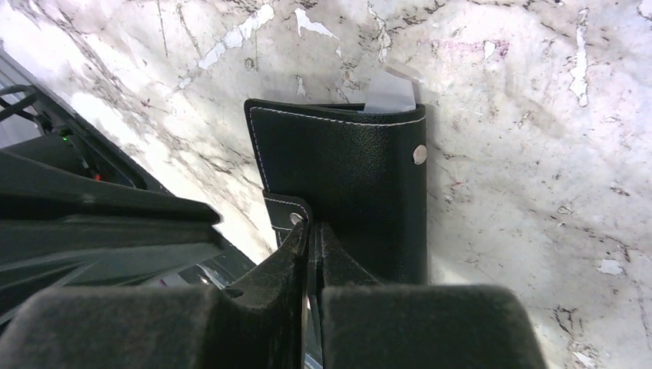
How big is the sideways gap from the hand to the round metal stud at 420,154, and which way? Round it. 4 cm to the right
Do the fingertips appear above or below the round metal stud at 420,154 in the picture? below
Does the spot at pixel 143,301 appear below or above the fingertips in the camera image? below
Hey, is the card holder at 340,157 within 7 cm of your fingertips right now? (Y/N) Y
